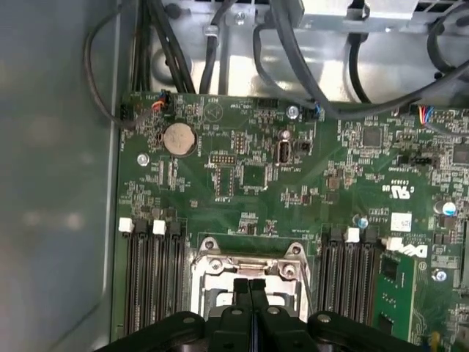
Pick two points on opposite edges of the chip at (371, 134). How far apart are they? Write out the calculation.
True span ≈ 1.2 cm
Opposite edges: (371, 127), (371, 146)
Apparent span = 146 − 127 = 19 px
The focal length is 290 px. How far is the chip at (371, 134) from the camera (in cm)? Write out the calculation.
Distance from the camera = focal length × true span ÷ apparent span = 290 × 1.2 ÷ 19 = 18.3 cm
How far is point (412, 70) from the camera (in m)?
0.197
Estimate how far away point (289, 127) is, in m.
0.186
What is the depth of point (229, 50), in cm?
20.0
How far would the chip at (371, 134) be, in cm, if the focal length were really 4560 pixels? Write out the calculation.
Distance from the camera = focal length × true span ÷ apparent span = 4560 × 1.2 ÷ 19 = 288.0 cm
